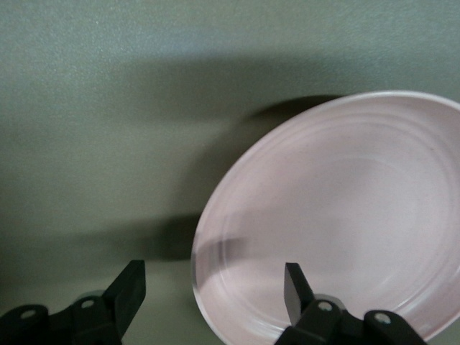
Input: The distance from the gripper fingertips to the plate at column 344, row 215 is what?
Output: 92 mm
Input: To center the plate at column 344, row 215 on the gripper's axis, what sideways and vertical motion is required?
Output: right 83 mm / up 34 mm
